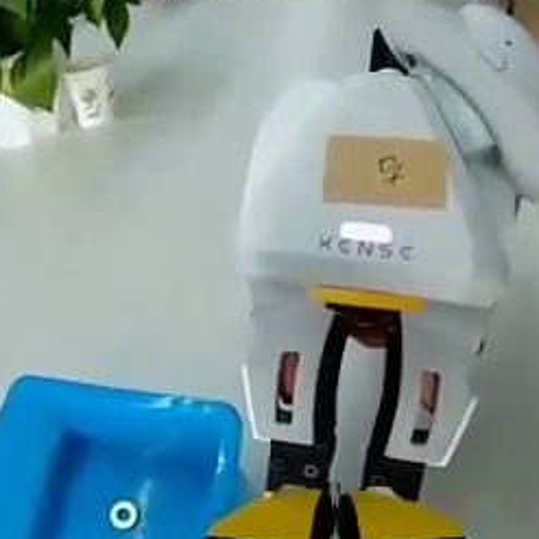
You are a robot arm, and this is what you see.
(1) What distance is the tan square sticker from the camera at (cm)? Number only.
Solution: 9.4
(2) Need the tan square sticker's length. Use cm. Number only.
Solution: 2.5
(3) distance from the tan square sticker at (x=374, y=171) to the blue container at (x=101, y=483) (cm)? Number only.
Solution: 21.2
